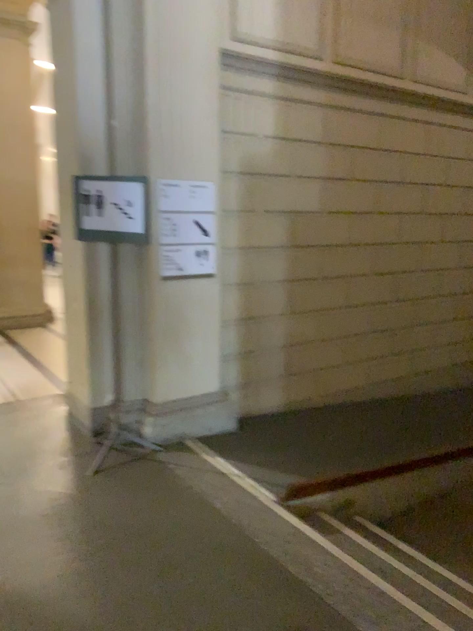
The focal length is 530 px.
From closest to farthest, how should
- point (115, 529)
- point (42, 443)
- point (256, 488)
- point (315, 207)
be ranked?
1. point (115, 529)
2. point (256, 488)
3. point (42, 443)
4. point (315, 207)

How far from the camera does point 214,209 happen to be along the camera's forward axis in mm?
3826

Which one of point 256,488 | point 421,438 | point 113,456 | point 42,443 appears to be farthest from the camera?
point 421,438

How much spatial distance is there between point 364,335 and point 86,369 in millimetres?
2549

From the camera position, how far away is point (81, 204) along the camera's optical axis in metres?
3.35

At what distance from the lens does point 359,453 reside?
12.3ft

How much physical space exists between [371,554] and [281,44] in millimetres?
3601

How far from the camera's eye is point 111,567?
238 cm

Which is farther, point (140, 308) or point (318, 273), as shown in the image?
point (318, 273)

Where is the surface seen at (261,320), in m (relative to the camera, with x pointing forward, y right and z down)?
(4.35, 0.20, 0.06)

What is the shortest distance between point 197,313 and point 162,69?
1.64 meters

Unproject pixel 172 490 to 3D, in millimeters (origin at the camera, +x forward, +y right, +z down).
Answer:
(3049, -377, 1024)

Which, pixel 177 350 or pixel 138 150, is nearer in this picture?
pixel 138 150

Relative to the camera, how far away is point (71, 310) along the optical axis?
13.0 ft

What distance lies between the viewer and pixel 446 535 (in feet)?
10.9

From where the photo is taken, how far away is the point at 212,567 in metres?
2.38

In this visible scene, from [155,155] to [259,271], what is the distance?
1.28 metres

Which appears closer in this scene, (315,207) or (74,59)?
(74,59)

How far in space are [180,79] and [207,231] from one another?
1.02m

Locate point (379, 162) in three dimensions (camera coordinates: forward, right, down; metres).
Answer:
(4.81, 1.30, -1.38)

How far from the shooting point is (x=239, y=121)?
3.95 metres

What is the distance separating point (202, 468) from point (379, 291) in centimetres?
256

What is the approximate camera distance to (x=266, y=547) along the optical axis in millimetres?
2516
